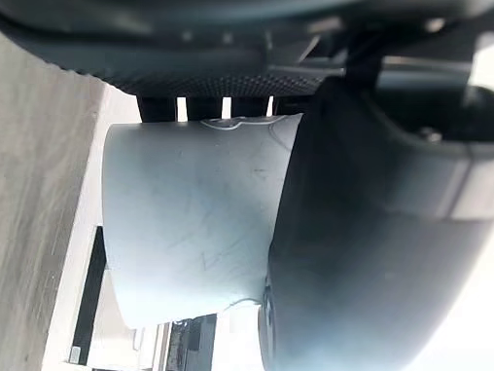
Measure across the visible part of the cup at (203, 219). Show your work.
Physical size ≈ 6.0 cm
Opposite edges: (198, 122), (209, 313)
Size in the image = √((209 − 198)² + (313 − 122)²) = 191 px
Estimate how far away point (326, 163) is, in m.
0.052
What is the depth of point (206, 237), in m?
0.082
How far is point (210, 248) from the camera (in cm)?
8.1
